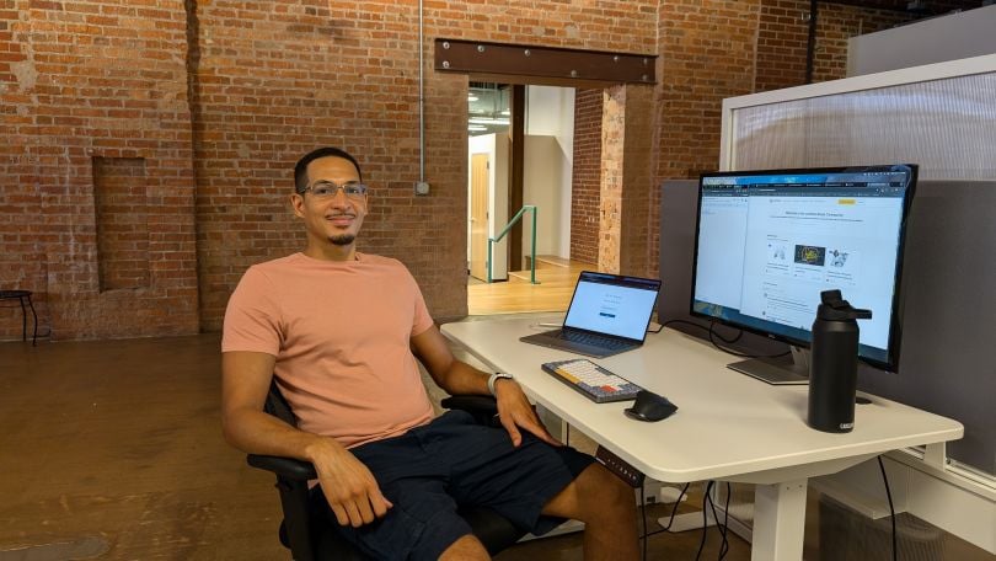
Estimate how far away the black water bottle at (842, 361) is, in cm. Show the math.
Endpoints: (840, 291), (818, 431)
Physical size ≈ 26.1 cm
Apparent size = √((840 − 818)² + (431 − 291)²) = 142 px
Focal length ≈ 720 px
Depth = focal length × physical size / apparent size = 720 × 26.1 / 142 = 132.3 cm
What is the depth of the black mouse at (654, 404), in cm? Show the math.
Endpoints: (636, 393), (676, 412)
Physical size ≈ 8.8 cm
Apparent size = √((676 − 636)² + (412 − 393)²) = 44 px
Depth = focal length × physical size / apparent size = 720 × 8.8 / 44 = 144.0 cm
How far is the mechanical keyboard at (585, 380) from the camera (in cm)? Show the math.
Endpoints: (541, 365), (642, 389)
Physical size ≈ 23.5 cm
Apparent size = √((642 − 541)² + (389 − 365)²) = 104 px
Depth = focal length × physical size / apparent size = 720 × 23.5 / 104 = 162.7 cm
